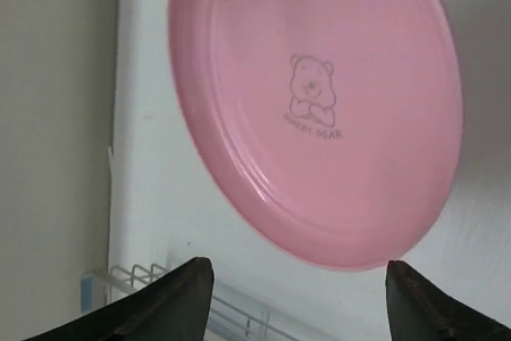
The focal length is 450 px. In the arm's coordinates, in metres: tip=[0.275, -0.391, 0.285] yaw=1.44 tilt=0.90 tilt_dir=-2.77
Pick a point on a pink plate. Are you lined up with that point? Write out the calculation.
Pink plate: at (316, 101)
Where the gripper would land if lowered vertically: (403, 229)
Gap right in the image ≈ -0.049 m
Gap up in the image ≈ 0.068 m
Image right, in the arm's axes = (cos(yaw), sin(yaw)) = (cos(1.44), sin(1.44)) = (0.130, 0.991)
Image up, in the arm's axes = (-sin(yaw), cos(yaw)) = (-0.991, 0.130)
Move = gap right × image right + gap up × image up = -0.049 × (0.130, 0.991) + 0.068 × (-0.991, 0.130) = (-0.074, -0.040) m
Target = tip + move = (0.275, -0.391) + (-0.074, -0.040) = (0.201, -0.431) m
Length of the move = √((-0.074)² + (-0.040)²) = 0.084 m
Lined up (within 0.02 m)? 0.084 ≥ 0.02, so no
